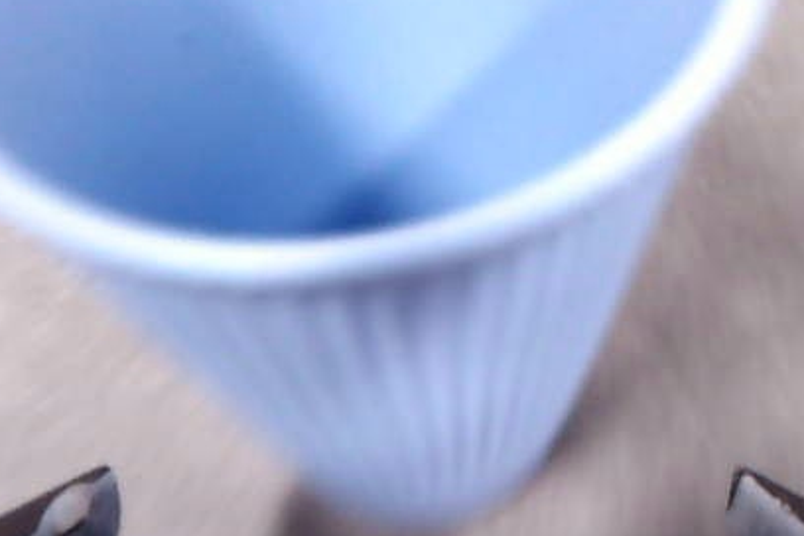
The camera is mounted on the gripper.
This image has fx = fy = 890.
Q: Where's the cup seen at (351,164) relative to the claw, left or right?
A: left
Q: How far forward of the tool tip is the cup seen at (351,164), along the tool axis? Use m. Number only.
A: 0.027
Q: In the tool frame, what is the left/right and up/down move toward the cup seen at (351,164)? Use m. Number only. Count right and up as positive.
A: [-0.012, 0.044]
